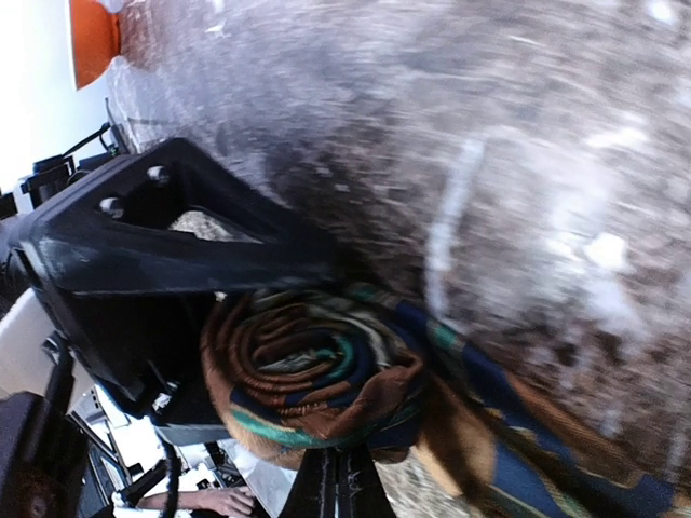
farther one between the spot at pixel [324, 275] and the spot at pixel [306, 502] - the spot at pixel [324, 275]
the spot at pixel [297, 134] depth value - 0.109m
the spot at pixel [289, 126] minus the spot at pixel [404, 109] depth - 0.036m
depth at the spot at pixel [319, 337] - 0.088m
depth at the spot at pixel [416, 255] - 0.087m
